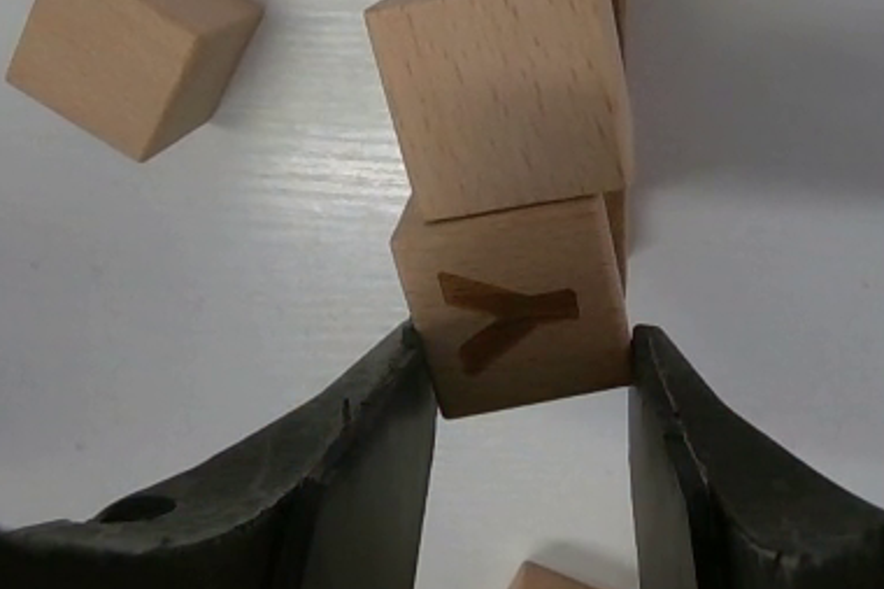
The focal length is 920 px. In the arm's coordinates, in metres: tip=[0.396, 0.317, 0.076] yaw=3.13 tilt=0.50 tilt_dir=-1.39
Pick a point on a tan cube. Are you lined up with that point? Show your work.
Tan cube: at (136, 38)
Where the gripper would land: (532, 345)
Error right in the image ≈ -0.078 m
Error up in the image ≈ 0.044 m
Image right, in the arm's axes = (cos(yaw), sin(yaw)) = (cos(3.13), sin(3.13)) = (-1.000, 0.012)
Image up, in the arm's axes = (-sin(yaw), cos(yaw)) = (-0.012, -1.000)
Move = error right × image right + error up × image up = -0.078 × (-1.000, 0.012) + 0.044 × (-0.012, -1.000) = (0.077, -0.045) m
Goal = tip + move = (0.396, 0.317) + (0.077, -0.045) = (0.473, 0.272) m
Distance to move = √(0.077² + (-0.045)²) = 0.089 m
Lined up (within 0.02 m)? 0.089 ≥ 0.02, so no
